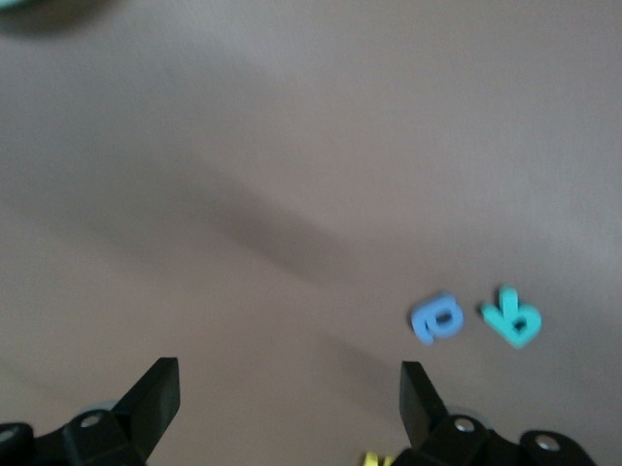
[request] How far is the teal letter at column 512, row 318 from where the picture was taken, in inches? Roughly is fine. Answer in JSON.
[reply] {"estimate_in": 10}
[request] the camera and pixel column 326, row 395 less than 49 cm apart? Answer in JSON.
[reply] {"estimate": true}
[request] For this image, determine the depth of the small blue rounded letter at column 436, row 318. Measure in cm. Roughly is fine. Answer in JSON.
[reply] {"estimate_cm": 25}
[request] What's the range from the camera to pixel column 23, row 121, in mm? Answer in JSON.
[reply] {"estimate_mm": 251}
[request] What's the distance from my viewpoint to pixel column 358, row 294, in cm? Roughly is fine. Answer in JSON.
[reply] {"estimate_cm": 26}
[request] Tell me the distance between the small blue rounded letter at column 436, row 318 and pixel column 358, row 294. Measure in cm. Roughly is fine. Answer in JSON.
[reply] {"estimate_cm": 5}
